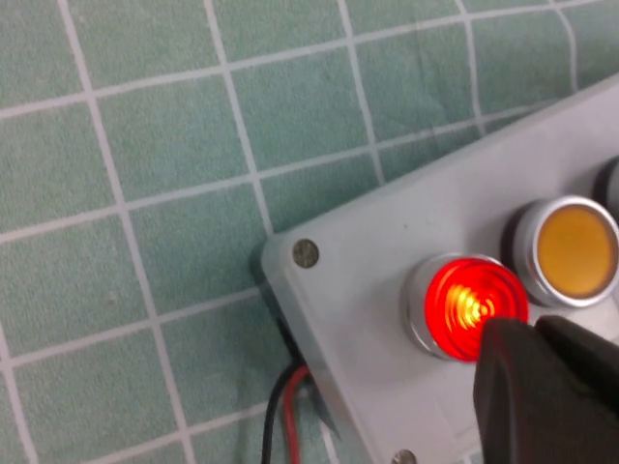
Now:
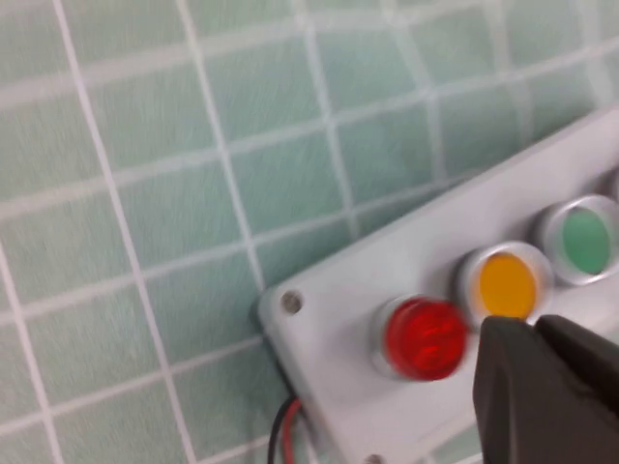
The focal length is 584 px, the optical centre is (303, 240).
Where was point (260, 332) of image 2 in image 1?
[265, 281]
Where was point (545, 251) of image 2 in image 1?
[614, 211]
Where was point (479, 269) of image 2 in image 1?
[542, 224]
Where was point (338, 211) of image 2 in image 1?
[361, 146]
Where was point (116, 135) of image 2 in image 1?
[99, 35]
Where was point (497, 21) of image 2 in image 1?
out of view
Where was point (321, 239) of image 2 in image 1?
[338, 178]
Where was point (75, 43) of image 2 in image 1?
out of view
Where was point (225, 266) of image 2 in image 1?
[225, 203]
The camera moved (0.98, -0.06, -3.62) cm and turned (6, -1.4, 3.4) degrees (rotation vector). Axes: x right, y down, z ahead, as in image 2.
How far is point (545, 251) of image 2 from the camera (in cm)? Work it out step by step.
Match in image 1: (614, 211)
Lens distortion: small
Corrected for the turn = (614, 211) rotated by (-6, 1.4, -3.4) degrees = (632, 253)
Shift in x = 632 - 545 = 87 px
Pixels from centre = 632 - 303 = 329 px
Depth = (focal length * move right - pixels from centre * move ahead) / shift = (584 * 0.98 - 329 * (-3.62)) / 87 = (572.32 - (-1190.98)) / 87 = 1763.3 / 87 = 20.3 cm
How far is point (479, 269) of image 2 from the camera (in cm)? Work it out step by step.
Match in image 1: (542, 224)
Lens distortion: small
Corrected for the turn = (542, 224) rotated by (-6, 1.4, -3.4) degrees = (560, 271)
Shift in x = 560 - 479 = 81 px
Pixels from centre = 560 - 303 = 257 px
Depth = (focal length * move right - pixels from centre * move ahead) / shift = (584 * 0.98 - 257 * (-3.62)) / 81 = (572.32 - (-930.34)) / 81 = 1502.66 / 81 = 18.6 cm
